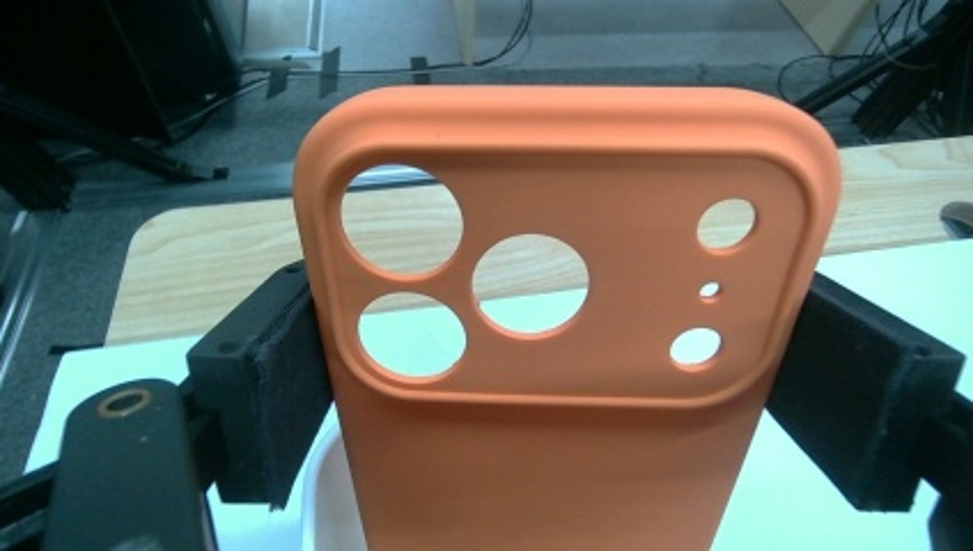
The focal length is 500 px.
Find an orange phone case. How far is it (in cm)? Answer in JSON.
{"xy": [565, 446], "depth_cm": 8.8}
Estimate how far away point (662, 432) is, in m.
0.09
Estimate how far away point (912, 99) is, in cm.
123.0
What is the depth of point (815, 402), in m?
0.08
